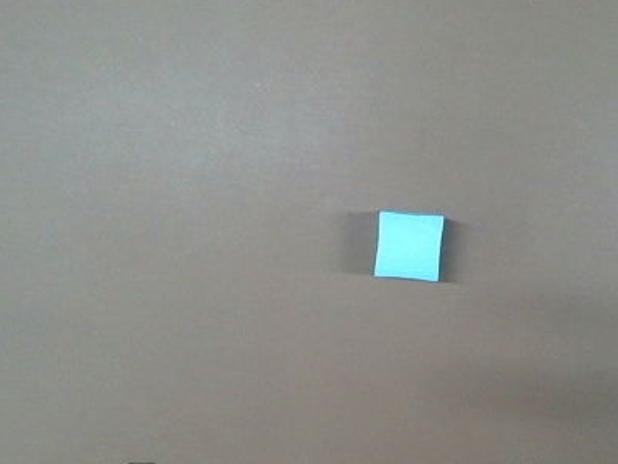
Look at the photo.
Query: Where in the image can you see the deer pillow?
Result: can't see any deer pillow
Query: Estimate the true distance between point 211,327 and the blue block seen at 409,246. Use cm. Just the number.
Result: 23.4
